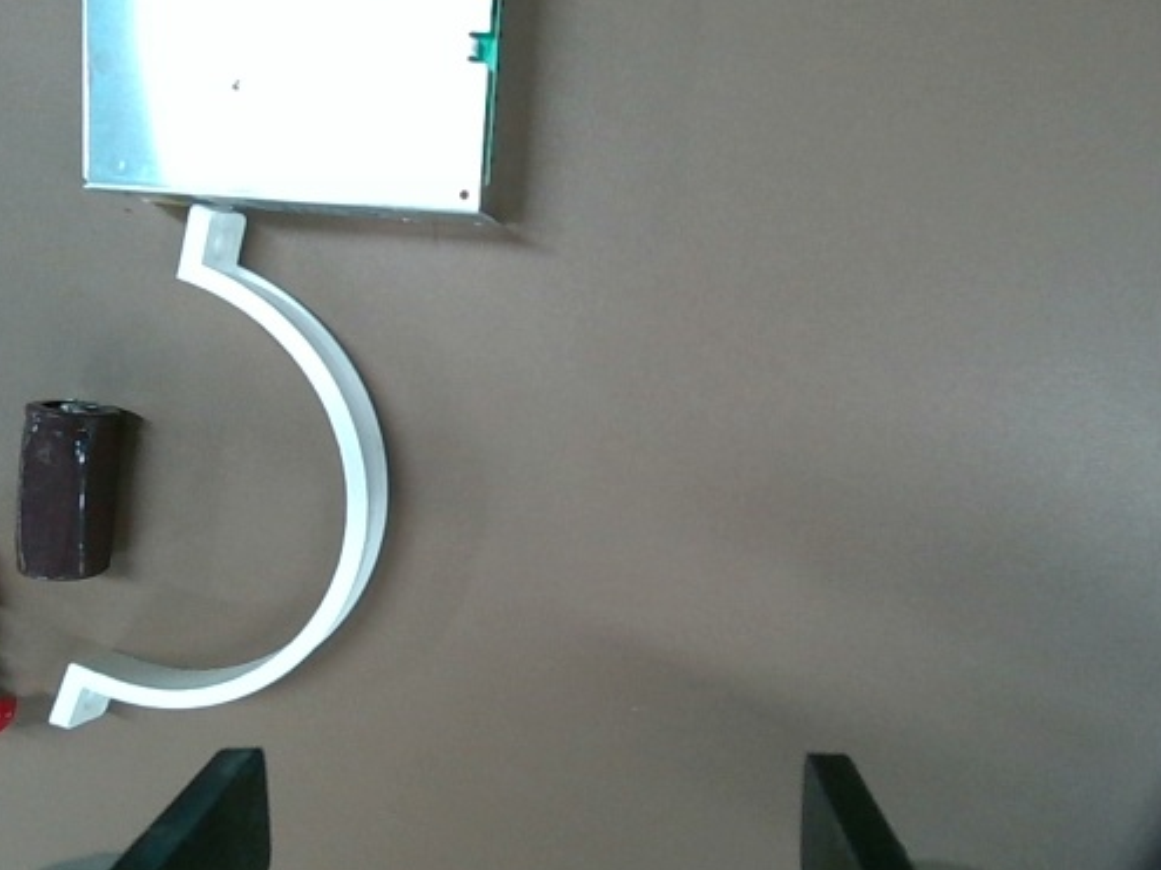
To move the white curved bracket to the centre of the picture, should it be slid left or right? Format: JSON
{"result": "right"}
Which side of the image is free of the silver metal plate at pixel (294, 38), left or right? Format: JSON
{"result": "right"}
